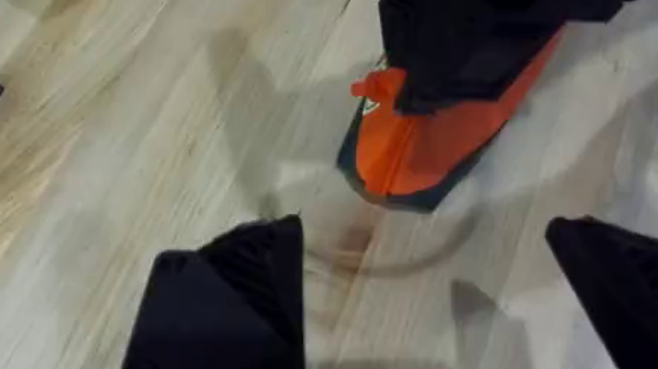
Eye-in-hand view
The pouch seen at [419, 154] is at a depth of 12.5 inches.
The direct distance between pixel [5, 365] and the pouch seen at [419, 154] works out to 11.5 inches.
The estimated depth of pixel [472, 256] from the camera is 14.2 inches.
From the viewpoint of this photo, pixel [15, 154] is 15.2 inches away.
